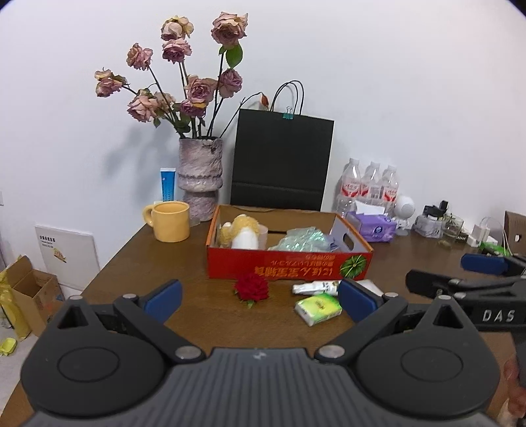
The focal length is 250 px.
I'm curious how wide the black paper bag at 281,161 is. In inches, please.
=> approximately 10.0 inches
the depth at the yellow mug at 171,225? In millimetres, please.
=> approximately 554 millimetres
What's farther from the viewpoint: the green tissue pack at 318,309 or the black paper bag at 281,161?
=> the black paper bag
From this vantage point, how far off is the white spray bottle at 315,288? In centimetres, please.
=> approximately 41.6 centimetres
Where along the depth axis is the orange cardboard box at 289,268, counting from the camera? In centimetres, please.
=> approximately 45.5 centimetres
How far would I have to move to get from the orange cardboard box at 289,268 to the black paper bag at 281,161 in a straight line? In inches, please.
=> approximately 11.9 inches
